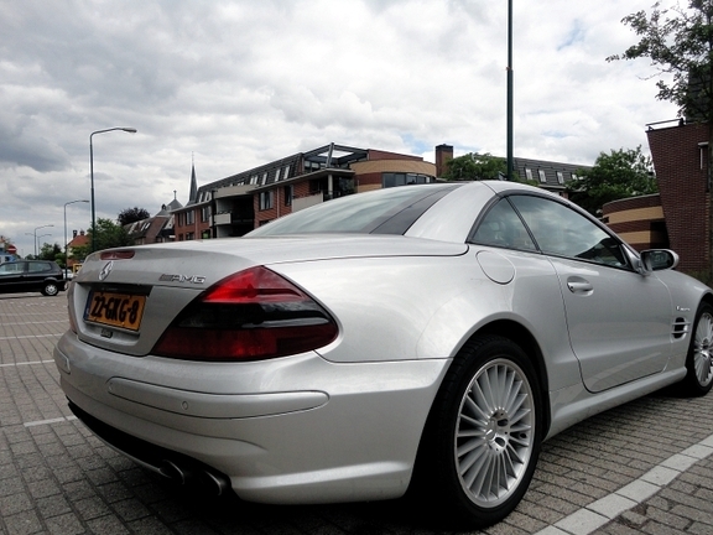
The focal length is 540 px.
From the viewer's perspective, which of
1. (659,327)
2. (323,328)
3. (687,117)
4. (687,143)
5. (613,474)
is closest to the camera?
(323,328)

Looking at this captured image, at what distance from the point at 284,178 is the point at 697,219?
36.8 metres

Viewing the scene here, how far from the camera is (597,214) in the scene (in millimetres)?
40635

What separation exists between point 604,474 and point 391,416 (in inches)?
57.9

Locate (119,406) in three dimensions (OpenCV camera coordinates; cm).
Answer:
(-83, 49, 191)

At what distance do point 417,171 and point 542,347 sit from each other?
4286 cm

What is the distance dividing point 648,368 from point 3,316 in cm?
1448

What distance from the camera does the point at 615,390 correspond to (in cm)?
294

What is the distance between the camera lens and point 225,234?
2367 inches

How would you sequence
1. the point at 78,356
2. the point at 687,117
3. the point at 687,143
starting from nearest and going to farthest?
the point at 78,356, the point at 687,117, the point at 687,143

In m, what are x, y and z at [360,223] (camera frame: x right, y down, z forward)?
(0.02, -0.21, 2.53)

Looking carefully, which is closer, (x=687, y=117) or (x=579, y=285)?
(x=579, y=285)

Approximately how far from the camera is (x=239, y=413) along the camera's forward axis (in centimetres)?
157

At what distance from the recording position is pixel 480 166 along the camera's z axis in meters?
43.8

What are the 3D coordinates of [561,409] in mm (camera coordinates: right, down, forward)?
(961, 665, 2504)

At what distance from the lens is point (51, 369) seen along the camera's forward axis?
5.77 meters

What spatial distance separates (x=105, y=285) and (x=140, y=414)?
0.66 meters

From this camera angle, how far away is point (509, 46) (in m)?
10.2

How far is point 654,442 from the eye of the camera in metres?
3.06

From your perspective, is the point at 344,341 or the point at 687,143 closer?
the point at 344,341

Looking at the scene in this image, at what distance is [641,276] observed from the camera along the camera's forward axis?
335 centimetres

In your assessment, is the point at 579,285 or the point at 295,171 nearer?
the point at 579,285

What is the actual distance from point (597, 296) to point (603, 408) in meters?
0.59
